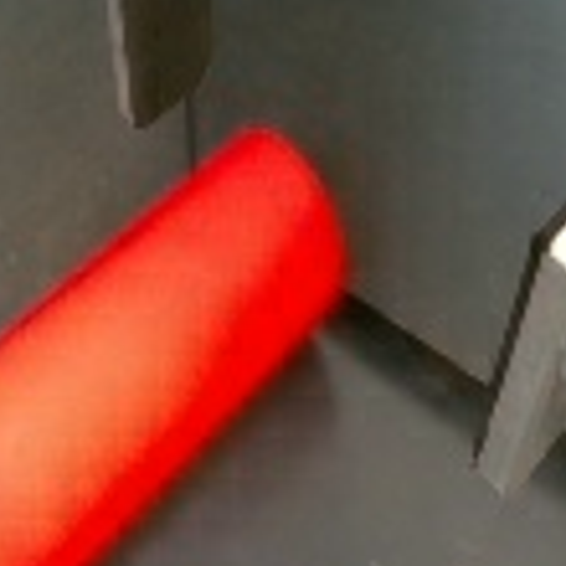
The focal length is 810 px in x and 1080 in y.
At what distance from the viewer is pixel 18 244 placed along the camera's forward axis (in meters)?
0.24

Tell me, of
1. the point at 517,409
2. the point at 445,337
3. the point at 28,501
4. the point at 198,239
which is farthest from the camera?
the point at 445,337

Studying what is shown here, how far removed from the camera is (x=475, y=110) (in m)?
0.24

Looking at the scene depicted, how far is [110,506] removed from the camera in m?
0.19

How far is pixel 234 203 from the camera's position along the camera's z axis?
0.726 feet

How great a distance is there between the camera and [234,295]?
211 millimetres

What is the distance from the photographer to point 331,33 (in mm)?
268

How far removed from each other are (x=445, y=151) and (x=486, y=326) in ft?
0.14

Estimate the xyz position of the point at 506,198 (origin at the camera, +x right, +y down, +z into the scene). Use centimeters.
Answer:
(6.5, -1.8, 23.8)

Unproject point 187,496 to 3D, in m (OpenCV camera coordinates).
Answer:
(-0.027, 0.046, 0.227)

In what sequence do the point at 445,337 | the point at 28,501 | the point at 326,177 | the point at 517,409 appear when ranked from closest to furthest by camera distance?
the point at 517,409
the point at 28,501
the point at 445,337
the point at 326,177

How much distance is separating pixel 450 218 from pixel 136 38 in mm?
113

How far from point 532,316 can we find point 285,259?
0.11m

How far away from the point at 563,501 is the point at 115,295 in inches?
5.16

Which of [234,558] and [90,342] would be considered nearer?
[90,342]

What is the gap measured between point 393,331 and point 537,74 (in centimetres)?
7.1

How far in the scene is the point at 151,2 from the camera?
0.17m

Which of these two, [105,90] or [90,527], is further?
[105,90]

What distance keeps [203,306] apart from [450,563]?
0.277 feet

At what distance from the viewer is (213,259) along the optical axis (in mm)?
211

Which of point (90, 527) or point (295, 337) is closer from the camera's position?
point (90, 527)

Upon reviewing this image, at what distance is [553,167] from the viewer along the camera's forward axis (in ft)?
0.77

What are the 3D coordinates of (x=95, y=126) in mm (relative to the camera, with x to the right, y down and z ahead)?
(-61, -38, 265)
